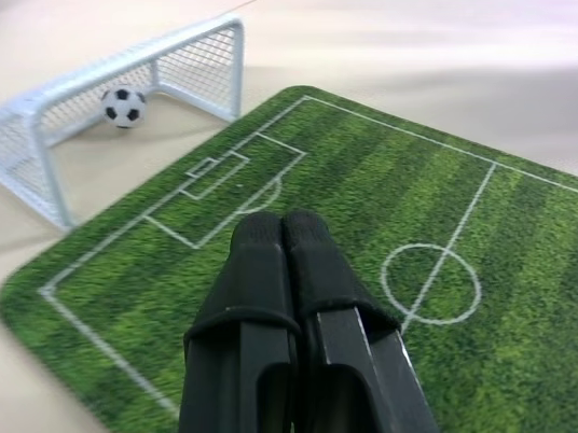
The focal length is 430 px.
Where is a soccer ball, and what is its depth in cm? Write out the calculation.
Location: (124, 108)
Endpoints: (101, 106), (146, 106)
Apparent size = 146 - 101 = 45 px
True size ≈ 2.2 cm
Distance = focal length · true size / apparent size = 430 · 2.2 / 45 = 21.0 cm
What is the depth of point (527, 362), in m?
0.123
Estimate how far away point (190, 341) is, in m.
0.067
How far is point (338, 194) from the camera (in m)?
0.182
